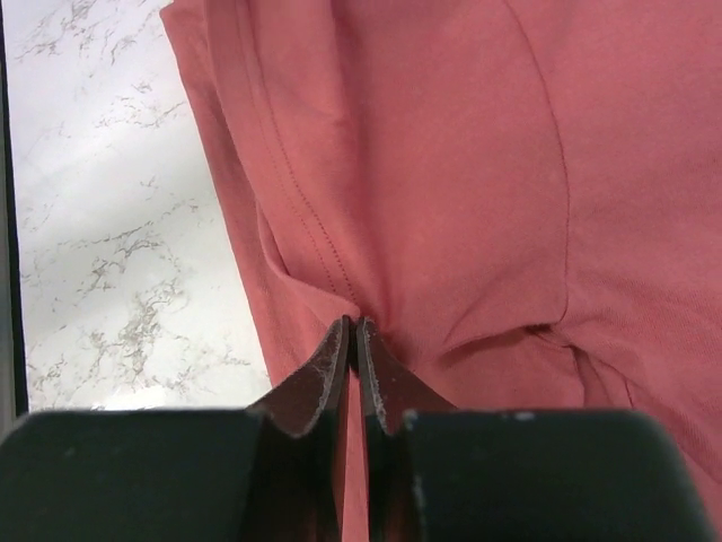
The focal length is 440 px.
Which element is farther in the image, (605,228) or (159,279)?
(159,279)

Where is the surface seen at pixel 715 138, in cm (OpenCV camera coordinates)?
(12.5, -4.7, 15.3)

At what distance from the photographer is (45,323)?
0.242 meters

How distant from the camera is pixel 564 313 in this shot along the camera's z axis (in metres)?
0.154

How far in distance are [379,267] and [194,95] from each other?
14.4cm

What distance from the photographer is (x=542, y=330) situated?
16.0 cm

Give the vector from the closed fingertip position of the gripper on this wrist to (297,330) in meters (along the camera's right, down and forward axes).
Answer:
(-0.025, 0.004, 0.041)

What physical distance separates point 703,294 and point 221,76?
20.9 centimetres

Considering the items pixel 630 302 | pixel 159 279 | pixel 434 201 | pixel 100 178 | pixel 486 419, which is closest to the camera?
pixel 486 419

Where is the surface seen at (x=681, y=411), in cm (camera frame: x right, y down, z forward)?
(10.5, 4.5, 14.2)

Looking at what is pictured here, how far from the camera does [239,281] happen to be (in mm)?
214

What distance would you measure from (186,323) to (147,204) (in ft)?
0.241

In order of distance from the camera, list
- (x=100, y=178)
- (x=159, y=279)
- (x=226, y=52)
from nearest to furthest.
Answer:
(x=226, y=52), (x=159, y=279), (x=100, y=178)

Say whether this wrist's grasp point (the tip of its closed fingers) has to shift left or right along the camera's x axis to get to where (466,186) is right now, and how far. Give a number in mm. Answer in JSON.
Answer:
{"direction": "right", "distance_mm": 45}

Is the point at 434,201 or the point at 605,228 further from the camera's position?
the point at 434,201

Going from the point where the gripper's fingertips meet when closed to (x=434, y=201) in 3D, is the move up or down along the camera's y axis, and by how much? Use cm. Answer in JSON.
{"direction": "up", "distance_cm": 4.9}

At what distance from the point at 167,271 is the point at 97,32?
0.594 ft

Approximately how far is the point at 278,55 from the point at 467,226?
113 mm

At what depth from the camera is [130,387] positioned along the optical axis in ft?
0.716

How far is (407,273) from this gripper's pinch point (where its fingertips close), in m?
0.037

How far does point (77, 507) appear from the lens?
0.030m

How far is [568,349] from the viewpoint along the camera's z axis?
0.158 m

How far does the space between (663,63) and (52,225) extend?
0.314 metres

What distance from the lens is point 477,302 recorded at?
16.4cm

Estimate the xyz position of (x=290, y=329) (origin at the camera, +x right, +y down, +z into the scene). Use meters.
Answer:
(-0.030, 0.025, 0.191)

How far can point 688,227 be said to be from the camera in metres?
0.150

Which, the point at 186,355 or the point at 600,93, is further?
the point at 186,355
